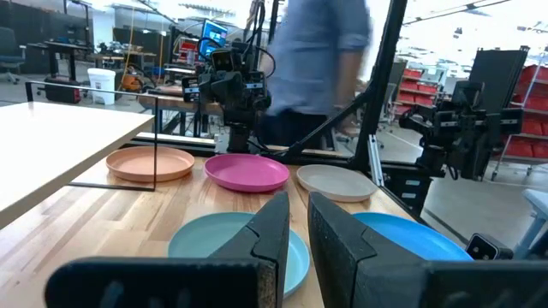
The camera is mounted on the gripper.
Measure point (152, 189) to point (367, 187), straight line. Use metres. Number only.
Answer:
0.499
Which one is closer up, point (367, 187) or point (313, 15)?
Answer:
point (367, 187)
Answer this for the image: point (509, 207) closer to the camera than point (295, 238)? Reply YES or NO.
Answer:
NO.
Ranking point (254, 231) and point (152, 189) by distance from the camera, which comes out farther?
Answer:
point (152, 189)
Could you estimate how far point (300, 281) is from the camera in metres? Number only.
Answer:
0.341
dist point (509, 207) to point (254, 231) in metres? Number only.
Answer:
3.419
